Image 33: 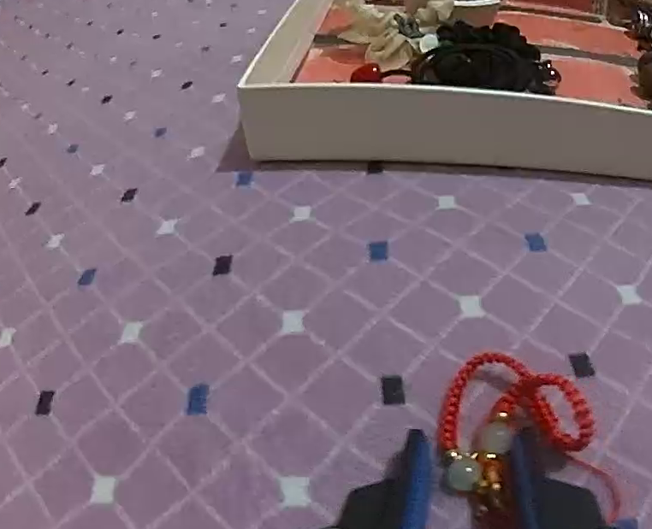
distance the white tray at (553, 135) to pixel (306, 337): 120 mm
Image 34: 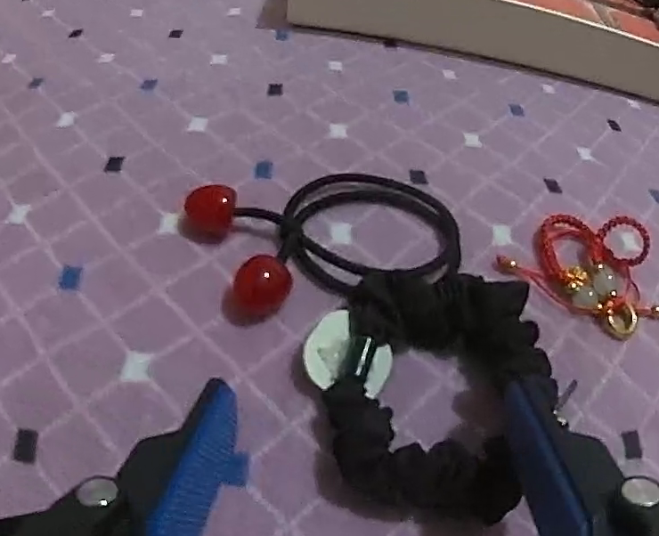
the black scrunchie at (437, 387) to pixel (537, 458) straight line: 51 mm
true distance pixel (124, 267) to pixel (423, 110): 134 mm
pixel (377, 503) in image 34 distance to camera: 119 mm
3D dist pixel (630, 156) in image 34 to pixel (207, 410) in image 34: 210 mm
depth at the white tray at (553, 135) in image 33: 184 mm
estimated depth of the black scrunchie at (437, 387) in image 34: 140 mm
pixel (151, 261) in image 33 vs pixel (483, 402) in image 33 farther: Pixel (151, 261) in image 33
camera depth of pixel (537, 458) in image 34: 89 mm
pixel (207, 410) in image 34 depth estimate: 101 mm
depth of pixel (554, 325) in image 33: 142 mm
